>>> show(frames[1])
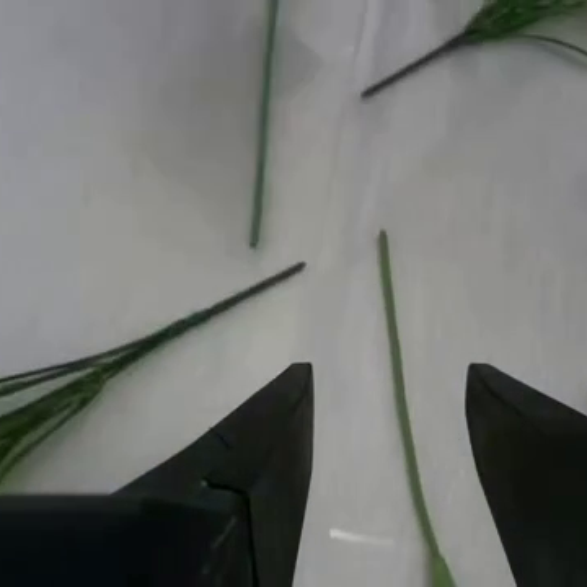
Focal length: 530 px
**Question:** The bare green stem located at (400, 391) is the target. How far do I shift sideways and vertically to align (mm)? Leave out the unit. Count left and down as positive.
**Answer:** [-21, 95]

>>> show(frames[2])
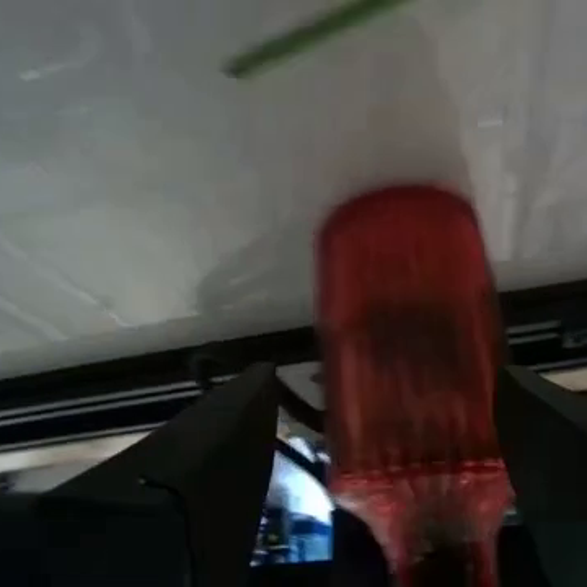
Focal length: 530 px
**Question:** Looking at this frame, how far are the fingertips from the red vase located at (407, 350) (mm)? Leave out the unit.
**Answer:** 39

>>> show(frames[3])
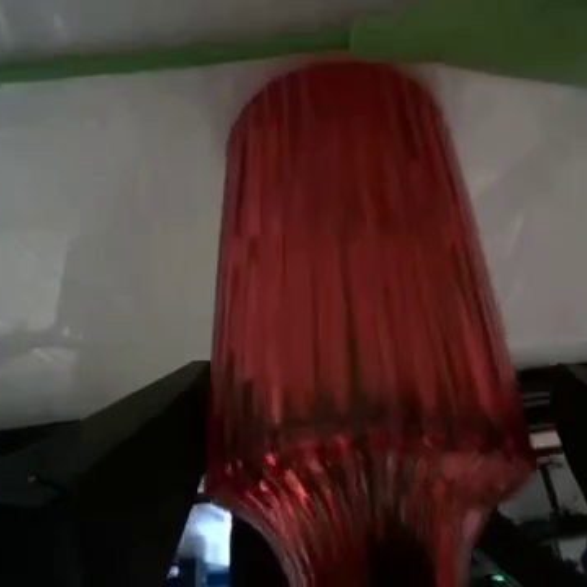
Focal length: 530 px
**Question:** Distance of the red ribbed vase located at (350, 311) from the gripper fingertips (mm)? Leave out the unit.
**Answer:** 30

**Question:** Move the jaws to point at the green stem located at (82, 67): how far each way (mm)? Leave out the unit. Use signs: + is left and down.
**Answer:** [67, -64]

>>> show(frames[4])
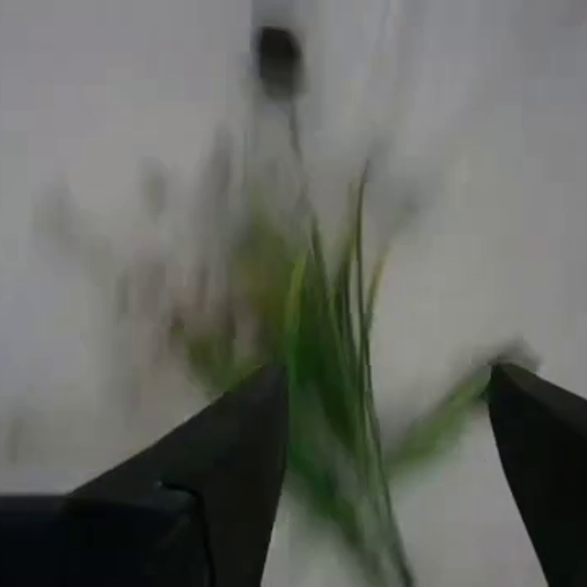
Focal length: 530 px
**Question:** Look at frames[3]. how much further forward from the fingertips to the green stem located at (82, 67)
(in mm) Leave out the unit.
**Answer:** 27

